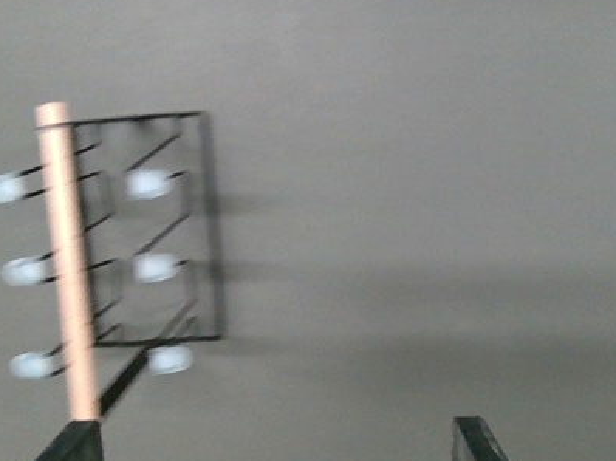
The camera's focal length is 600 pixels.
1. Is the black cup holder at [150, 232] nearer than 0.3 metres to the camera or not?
no
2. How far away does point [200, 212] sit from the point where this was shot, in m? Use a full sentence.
The z-distance from the camera to point [200, 212] is 0.587 metres.
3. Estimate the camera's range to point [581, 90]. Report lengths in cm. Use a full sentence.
The distance from the camera to point [581, 90] is 54.8 centimetres.
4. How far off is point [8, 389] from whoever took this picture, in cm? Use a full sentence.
Point [8, 389] is at a depth of 63.2 centimetres.
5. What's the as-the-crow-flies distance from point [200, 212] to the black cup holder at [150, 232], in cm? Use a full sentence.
Point [200, 212] and the black cup holder at [150, 232] are 5.4 centimetres apart.
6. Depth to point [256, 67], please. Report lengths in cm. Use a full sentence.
Point [256, 67] appears at a camera distance of 56.0 centimetres.
